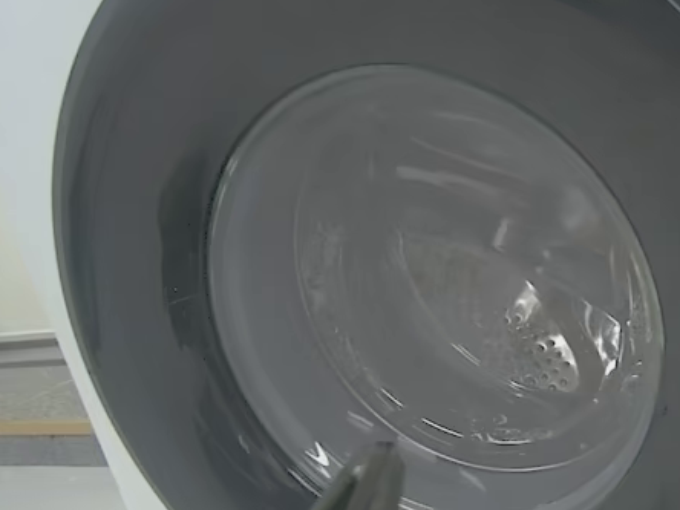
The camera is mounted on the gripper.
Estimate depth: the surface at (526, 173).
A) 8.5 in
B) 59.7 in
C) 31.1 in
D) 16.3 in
D)
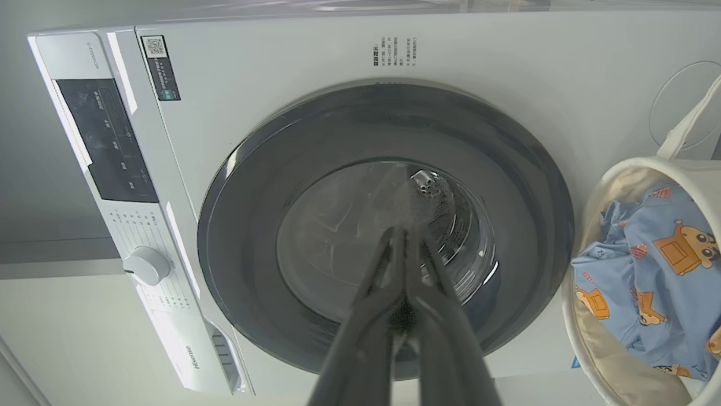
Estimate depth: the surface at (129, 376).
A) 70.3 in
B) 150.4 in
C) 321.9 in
A)
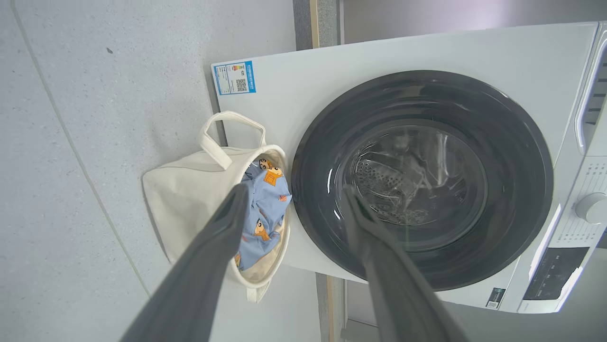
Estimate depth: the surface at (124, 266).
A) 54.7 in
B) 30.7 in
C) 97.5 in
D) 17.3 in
D)
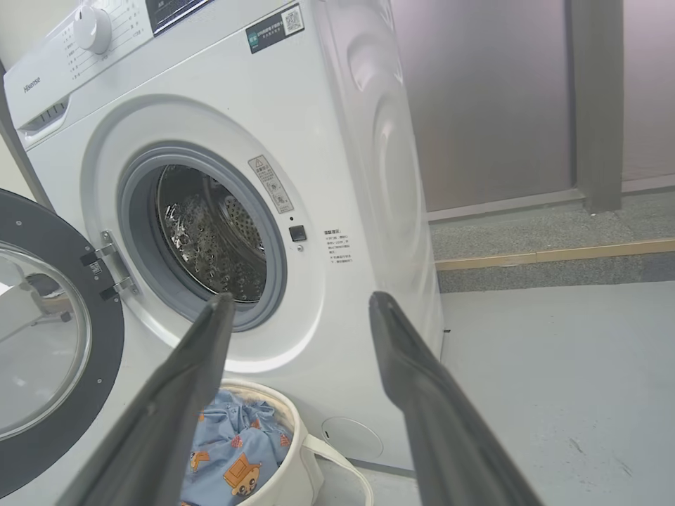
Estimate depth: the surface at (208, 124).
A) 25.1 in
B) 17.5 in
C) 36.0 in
B)
